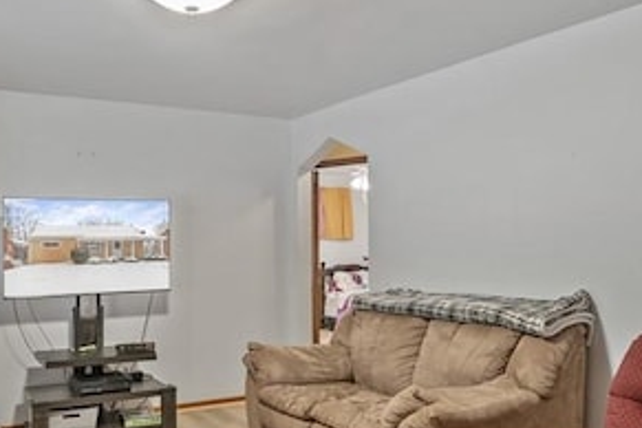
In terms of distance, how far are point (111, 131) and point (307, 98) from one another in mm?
1444

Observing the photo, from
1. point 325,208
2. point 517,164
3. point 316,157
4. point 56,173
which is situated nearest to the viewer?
point 517,164

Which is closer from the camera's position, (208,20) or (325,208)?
(208,20)

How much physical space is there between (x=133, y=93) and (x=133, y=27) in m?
1.45

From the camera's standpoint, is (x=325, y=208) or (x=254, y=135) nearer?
(x=254, y=135)

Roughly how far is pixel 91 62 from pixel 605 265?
293 cm

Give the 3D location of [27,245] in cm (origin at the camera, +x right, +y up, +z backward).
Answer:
(-189, -20, -419)

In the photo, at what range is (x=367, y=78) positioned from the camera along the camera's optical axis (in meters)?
4.50

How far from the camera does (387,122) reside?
188 inches

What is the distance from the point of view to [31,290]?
164 inches

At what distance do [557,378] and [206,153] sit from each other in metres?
3.16

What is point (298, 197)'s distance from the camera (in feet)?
18.6

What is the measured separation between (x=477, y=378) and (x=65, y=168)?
3.08 m

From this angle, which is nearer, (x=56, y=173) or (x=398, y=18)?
(x=398, y=18)

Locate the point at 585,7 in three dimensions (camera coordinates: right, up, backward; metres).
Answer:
(1.17, 0.91, -3.34)

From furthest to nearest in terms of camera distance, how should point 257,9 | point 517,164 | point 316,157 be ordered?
point 316,157
point 517,164
point 257,9

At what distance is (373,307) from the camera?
4326 mm

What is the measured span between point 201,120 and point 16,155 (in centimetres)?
145

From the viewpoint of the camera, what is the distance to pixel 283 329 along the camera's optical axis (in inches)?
222

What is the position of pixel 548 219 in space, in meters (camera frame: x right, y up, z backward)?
(1.14, -0.04, -3.68)

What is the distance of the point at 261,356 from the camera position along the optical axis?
395 centimetres

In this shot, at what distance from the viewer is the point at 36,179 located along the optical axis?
457cm

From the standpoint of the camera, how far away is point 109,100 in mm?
4862
